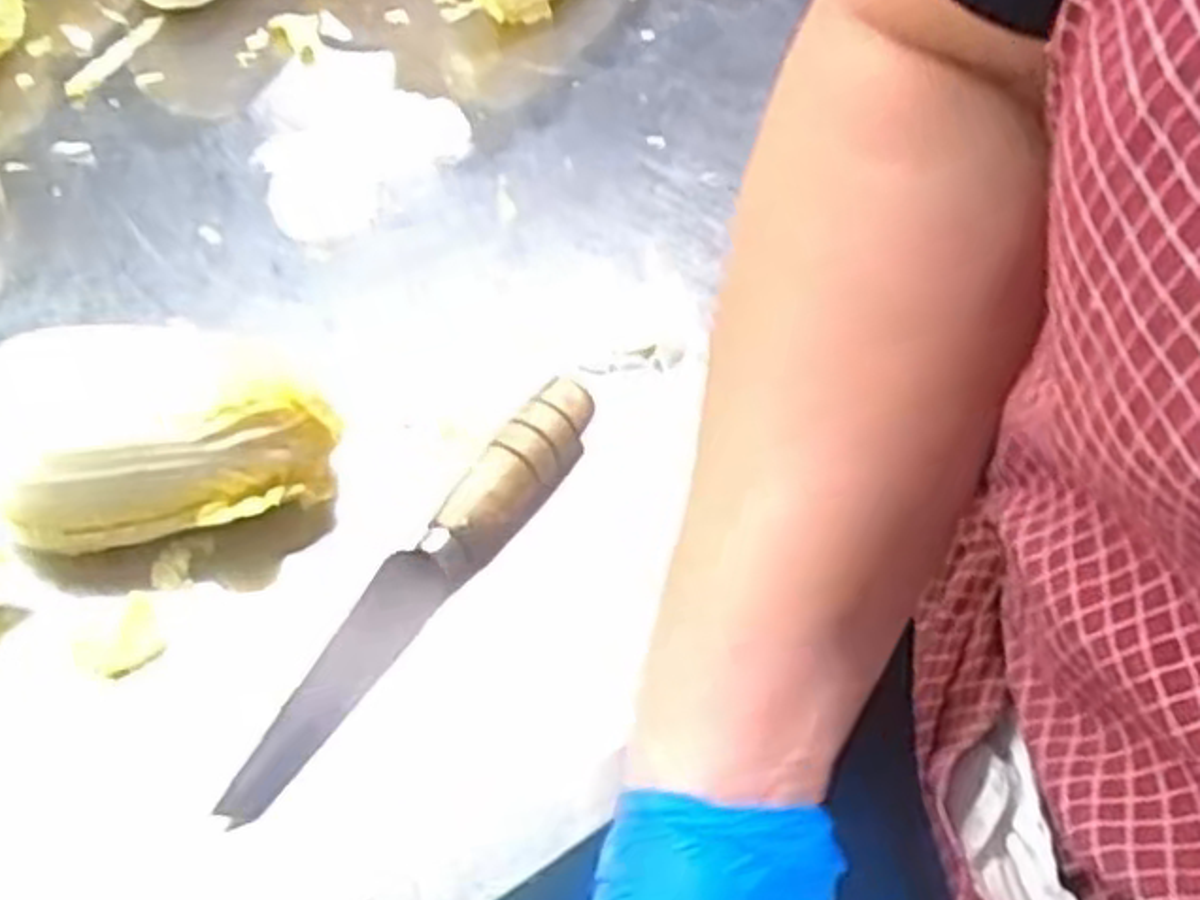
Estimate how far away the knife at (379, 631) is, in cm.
42.6
